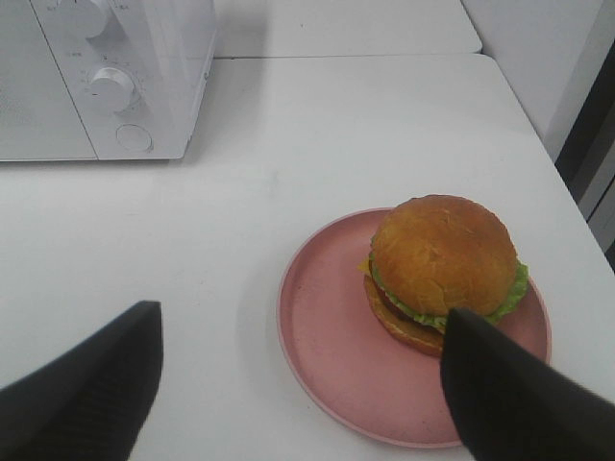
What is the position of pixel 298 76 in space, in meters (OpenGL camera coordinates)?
(-0.013, 0.188, -0.662)

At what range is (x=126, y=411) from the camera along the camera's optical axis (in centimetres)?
9.3

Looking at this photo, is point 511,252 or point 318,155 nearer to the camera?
point 511,252

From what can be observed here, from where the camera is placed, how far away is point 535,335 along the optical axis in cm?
36.6

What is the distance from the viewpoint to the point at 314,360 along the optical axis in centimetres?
36.8

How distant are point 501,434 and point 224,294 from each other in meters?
0.341

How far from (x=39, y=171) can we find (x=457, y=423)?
0.543 metres

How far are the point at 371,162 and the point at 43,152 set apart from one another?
35.3 centimetres

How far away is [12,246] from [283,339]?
0.288m

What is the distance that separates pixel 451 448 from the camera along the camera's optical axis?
0.309m

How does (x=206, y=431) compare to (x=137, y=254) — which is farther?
(x=137, y=254)

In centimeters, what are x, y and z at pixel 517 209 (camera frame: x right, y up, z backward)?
(20.9, 0.3, -48.2)

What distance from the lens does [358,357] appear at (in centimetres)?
37.0

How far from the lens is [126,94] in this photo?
0.447 meters

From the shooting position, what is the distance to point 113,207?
1.623 ft

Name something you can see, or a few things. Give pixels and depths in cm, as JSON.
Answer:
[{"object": "burger", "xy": [442, 264], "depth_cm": 32.2}, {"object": "white table", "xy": [287, 143], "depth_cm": 56.1}]

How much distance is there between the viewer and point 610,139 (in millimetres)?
554

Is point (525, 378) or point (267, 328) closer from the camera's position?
point (525, 378)
